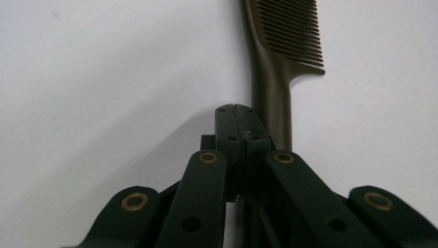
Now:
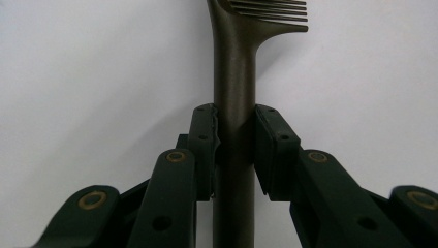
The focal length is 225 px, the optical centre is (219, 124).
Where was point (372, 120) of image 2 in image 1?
[422, 156]
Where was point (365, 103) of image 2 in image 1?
[414, 138]
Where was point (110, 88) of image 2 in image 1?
[157, 107]
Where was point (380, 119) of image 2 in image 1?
[430, 155]
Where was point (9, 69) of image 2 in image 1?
[52, 81]
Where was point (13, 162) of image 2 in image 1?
[39, 185]
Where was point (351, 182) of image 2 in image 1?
on the gripper
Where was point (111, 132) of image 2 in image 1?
[154, 155]
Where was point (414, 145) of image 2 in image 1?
out of view
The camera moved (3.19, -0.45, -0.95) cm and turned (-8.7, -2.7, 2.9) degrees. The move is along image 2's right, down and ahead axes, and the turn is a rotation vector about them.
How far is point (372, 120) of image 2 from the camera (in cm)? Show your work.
Match in image 1: (422, 156)
Lens distortion: small
With the camera's turn undone = (422, 156) rotated by (8.7, 2.7, -2.9) degrees = (441, 111)
Parallax in x = 441 − 372 = 69 px
Pixels from centre = 441 − 219 = 222 px
Depth = (focal length × move right − pixels from centre × move ahead) ÷ parallax = (225 × 3.19 − 222 × (-0.95)) ÷ 69 = (717.75 − (-210.9)) ÷ 69 = 928.65 ÷ 69 = 13.5 cm
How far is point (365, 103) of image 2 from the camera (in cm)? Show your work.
Match in image 1: (414, 138)
Lens distortion: small
With the camera's turn undone = (414, 138) rotated by (8.7, 2.7, -2.9) degrees = (434, 93)
Parallax in x = 434 − 365 = 69 px
Pixels from centre = 434 − 219 = 215 px
Depth = (focal length × move right − pixels from centre × move ahead) ÷ parallax = (225 × 3.19 − 215 × (-0.95)) ÷ 69 = (717.75 − (-204.25)) ÷ 69 = 922 ÷ 69 = 13.4 cm
